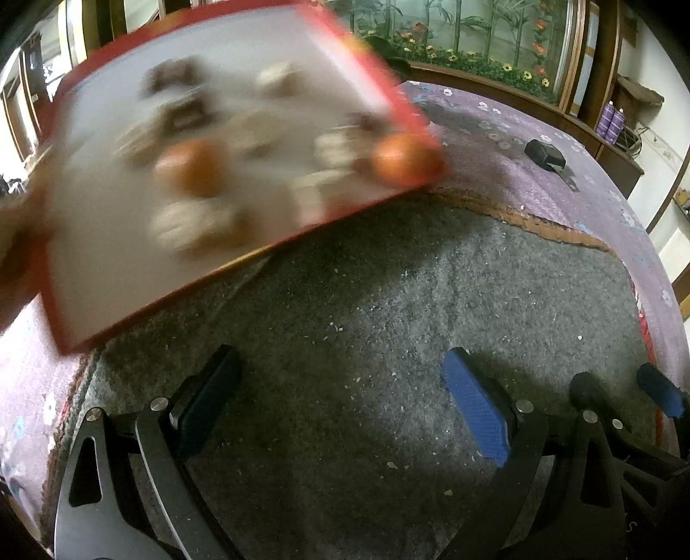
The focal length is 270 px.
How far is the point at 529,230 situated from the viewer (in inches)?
6.38

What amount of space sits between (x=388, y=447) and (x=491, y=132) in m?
0.402

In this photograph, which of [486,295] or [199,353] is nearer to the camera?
[199,353]

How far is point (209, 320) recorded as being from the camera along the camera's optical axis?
0.121 metres

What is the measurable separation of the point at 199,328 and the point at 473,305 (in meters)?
0.143

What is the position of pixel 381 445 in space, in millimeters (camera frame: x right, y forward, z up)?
(16, 91, -66)

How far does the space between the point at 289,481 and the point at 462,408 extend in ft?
0.240

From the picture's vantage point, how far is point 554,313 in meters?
0.125

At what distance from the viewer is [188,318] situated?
121 millimetres

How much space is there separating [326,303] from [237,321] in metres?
0.045

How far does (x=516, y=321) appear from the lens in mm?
124

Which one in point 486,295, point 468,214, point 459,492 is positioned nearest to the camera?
point 459,492

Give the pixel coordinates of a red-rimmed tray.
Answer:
(108,279)

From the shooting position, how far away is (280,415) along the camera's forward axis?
97 mm

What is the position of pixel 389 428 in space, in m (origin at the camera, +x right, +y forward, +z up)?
(0.020, 0.096, -0.060)

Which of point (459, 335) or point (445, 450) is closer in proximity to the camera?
point (445, 450)

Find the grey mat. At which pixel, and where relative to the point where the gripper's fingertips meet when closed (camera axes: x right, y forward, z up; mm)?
[367, 279], offset (14, 9, 36)

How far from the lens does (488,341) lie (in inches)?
4.65

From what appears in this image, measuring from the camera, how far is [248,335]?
0.387ft
